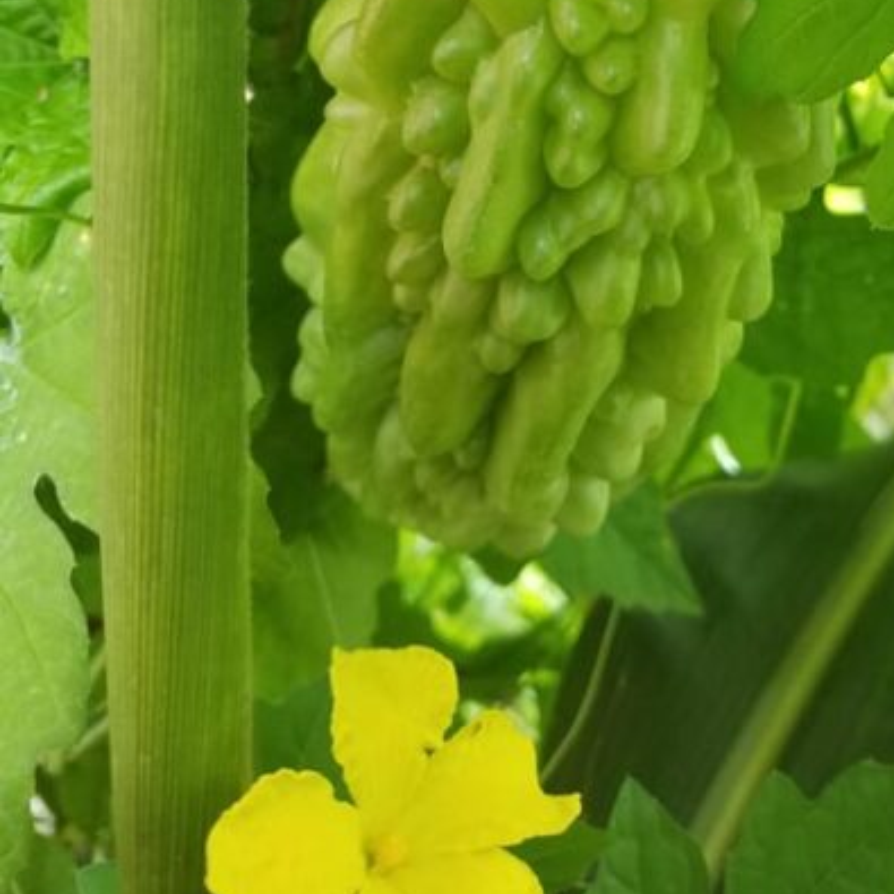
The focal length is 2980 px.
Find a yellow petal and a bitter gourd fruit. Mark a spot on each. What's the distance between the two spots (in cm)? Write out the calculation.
Yellow petal: at (388, 725), depth ~ 35.9 cm
Bitter gourd fruit: at (562, 53), depth ~ 36.9 cm
Difference across the image ~ 8.3 cm
Depth difference = 36.9 - 35.9 = 1.0 cm
Straight-line distance = sqrt(difference across the image**2 + depth difference**2) = sqrt(8.3**2 + 1.0**2) = 8.4 cm
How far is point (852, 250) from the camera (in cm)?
48.5
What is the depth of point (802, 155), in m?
0.387
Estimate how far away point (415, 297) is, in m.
0.387
